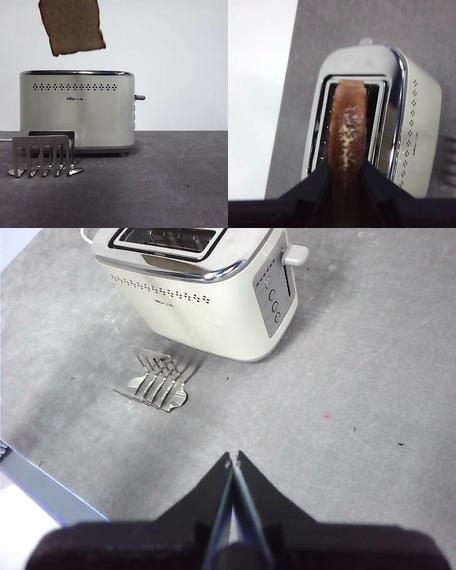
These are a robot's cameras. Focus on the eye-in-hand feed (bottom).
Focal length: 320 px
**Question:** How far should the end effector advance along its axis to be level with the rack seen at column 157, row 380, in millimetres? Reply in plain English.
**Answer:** Projected onto the approach axis, the distance from the fingertips to the rack seen at column 157, row 380 comes to 397 millimetres.

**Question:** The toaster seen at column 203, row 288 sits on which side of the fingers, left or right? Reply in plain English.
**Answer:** To bring the tool in line with the toaster seen at column 203, row 288, nudge it left.

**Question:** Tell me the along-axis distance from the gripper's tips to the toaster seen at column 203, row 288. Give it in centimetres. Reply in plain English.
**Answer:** The forward offset of the toaster seen at column 203, row 288 from the gripper's fingertips along the gripper's axis is 27 centimetres.

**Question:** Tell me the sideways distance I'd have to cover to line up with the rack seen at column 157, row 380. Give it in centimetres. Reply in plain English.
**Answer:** The side-to-side move that centers the gripper on the rack seen at column 157, row 380 is 12 centimetres left.

